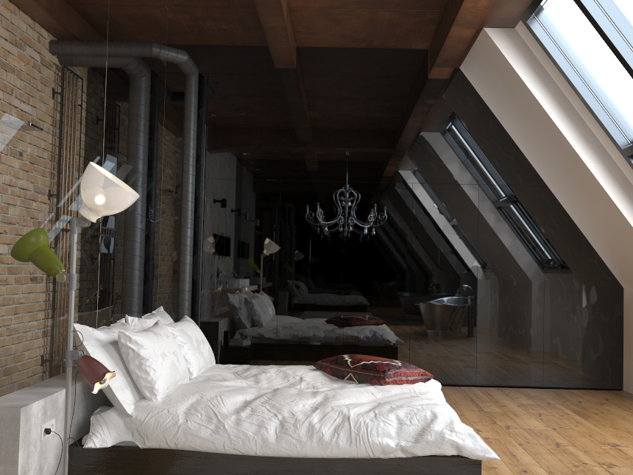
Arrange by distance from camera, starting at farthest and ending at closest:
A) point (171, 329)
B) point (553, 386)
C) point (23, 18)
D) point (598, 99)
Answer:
point (553, 386)
point (598, 99)
point (171, 329)
point (23, 18)

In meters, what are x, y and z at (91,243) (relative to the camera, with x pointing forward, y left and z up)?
(4.13, 1.41, -0.04)

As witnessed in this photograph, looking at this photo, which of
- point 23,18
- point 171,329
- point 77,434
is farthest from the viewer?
point 171,329

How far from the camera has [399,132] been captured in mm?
6555

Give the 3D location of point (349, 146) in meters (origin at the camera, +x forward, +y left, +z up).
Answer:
(6.57, -0.33, 0.91)

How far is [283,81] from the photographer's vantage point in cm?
662

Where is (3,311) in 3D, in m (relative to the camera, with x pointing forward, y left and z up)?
(3.07, 1.46, -0.35)

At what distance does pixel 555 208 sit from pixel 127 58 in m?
4.24

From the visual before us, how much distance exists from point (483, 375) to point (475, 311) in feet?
2.11

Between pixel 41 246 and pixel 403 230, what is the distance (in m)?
4.12

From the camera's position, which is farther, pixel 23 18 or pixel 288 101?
pixel 288 101

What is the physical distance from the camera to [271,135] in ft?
21.6

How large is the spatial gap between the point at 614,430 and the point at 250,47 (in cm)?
479

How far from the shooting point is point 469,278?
6.46 meters

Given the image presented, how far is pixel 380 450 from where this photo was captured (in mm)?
3219

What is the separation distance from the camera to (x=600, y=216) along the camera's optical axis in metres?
5.78

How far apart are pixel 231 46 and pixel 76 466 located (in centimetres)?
457

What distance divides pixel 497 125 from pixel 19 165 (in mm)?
4721

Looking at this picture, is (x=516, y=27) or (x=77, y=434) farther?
(x=516, y=27)

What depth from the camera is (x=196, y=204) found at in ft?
21.6

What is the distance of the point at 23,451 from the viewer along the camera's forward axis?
2.85 meters

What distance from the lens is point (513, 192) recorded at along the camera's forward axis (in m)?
6.49
